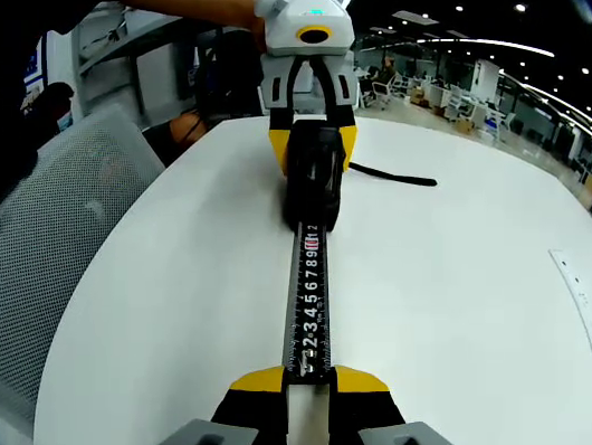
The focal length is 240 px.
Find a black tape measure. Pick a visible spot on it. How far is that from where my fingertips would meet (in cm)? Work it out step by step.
Where the fingertips would meet: pixel (318, 360), depth: about 12.5 cm
Black tape measure: pixel (308, 360), depth: about 12.2 cm
Forward = object depth - fingertip depth = 12.2 - 12.5 = -0.3 cm
Right of the fingertips: about -0.5 cm
Down from the fingertips: about -0.2 cm
Distance = sqrt(forward^2 + right^2 + down^2) = sqrt((-0.3)^2 + (-0.5)^2 + (-0.2)^2) = 0.6 cm
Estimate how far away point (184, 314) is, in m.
0.150
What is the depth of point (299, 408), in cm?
11.2
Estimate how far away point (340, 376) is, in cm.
9.2
